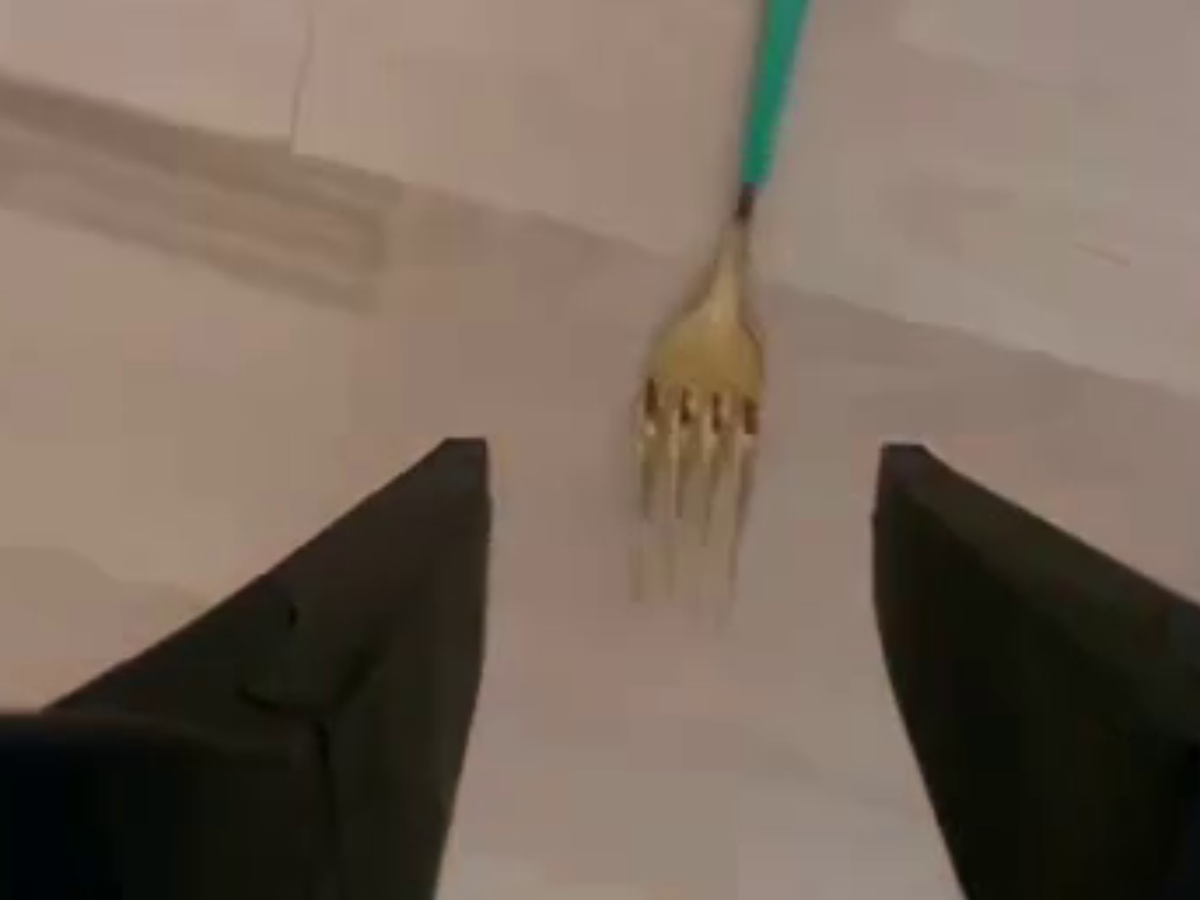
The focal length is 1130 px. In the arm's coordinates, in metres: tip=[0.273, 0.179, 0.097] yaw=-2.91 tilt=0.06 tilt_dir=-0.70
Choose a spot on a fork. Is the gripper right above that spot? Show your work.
Fork: pixel (753, 176)
Spot straight below the gripper: (656, 212)
Gap right in the picture ≈ 0.018 m
Gap up in the picture ≈ 0.007 m
Picture right, in the arm's axes = (cos(yaw), sin(yaw)) = (cos(-2.91), sin(-2.91)) = (-0.973, -0.230)
Picture up, in the arm's axes = (-sin(yaw), cos(yaw)) = (0.230, -0.973)
Move = gap right · picture right + gap up · picture up = 0.018 · (-0.973, -0.230) + 0.007 · (0.230, -0.973) = (-0.016, -0.011) m
New position = tip + move = (0.273, 0.179) + (-0.016, -0.011) = (0.257, 0.168) m
Distance to move = √((-0.016)² + (-0.011)²) = 0.019 m
Lined up (within 0.02 m)? 0.019 < 0.02, so yes
